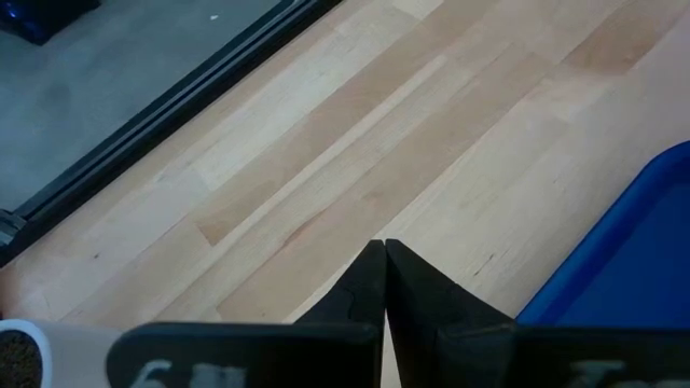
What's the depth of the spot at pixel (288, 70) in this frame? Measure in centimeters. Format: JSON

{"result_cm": 39.1}

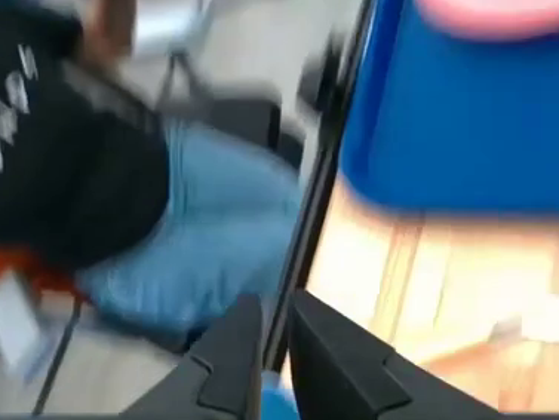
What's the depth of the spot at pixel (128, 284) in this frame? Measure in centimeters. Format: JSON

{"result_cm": 86.5}

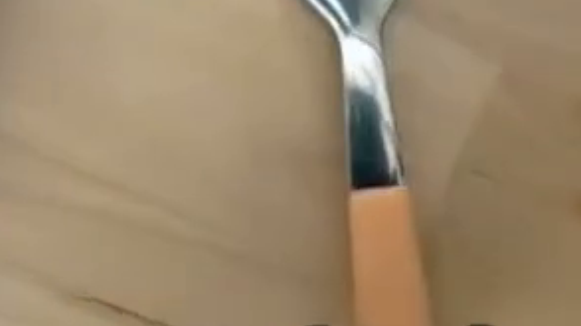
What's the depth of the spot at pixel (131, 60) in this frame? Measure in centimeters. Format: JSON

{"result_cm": 11.4}

